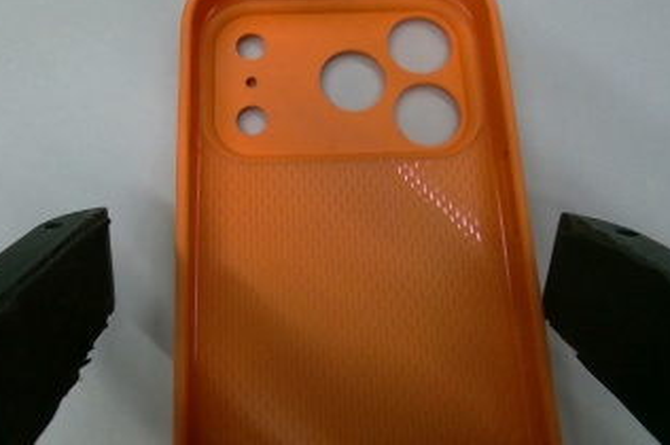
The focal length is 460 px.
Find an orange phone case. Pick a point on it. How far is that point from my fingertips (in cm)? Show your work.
Where the fingertips would meet: at (318, 225), depth ≈ 11.2 cm
Orange phone case: at (357, 223), depth ≈ 10.5 cm
Forward = object depth − fingertip depth = 10.5 − 11.2 = -0.7 cm
Right of the fingertips ≈ 0.8 cm
Down from the fingertips ≈ -0.1 cm
Total distance = √(forward² + right² + down²) = √((-0.7)² + 0.8² + (-0.1)²) = 1.1 cm
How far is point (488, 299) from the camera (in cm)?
10.1
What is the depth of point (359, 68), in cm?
11.4
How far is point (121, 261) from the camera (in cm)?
10.6
